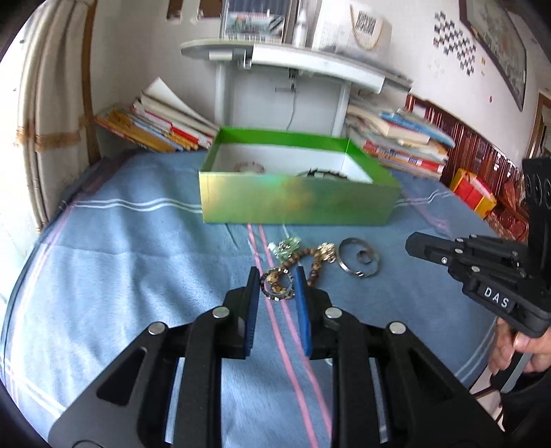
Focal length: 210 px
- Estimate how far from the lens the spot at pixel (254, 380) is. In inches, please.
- 5 in.
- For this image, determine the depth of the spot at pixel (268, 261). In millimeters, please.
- 231 mm.
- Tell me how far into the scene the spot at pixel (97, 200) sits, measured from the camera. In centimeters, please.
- 27 cm.
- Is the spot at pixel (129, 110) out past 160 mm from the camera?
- Yes.
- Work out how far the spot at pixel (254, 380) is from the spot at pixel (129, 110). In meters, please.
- 0.52 m.
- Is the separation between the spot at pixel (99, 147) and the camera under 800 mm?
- Yes.
